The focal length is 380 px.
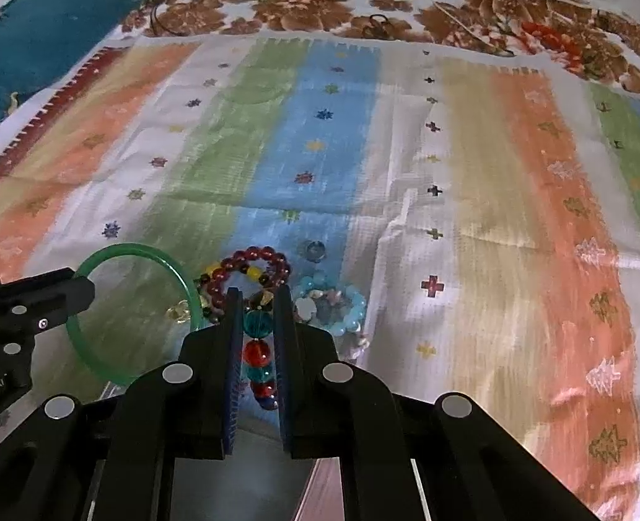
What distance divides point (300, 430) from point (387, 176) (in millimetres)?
361

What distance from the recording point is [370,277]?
0.33m

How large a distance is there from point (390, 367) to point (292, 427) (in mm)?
229

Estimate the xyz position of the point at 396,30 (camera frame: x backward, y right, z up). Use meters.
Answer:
(-0.608, 0.158, 0.417)

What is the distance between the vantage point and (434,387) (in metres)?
0.27

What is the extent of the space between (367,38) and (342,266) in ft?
1.58

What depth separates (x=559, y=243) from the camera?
1.128 feet

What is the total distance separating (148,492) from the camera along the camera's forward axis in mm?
46

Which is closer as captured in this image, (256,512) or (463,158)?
(256,512)

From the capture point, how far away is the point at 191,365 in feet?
0.27

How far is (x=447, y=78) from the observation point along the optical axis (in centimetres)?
51.7

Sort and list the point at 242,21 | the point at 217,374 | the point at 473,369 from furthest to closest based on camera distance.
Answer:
1. the point at 242,21
2. the point at 473,369
3. the point at 217,374

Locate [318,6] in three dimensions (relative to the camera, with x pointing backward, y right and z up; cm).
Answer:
(-66.7, 1.3, 52.1)

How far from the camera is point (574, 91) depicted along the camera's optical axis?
502 millimetres

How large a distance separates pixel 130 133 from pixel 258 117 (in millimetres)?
185

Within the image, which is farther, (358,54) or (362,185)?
(358,54)

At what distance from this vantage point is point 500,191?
0.38 meters
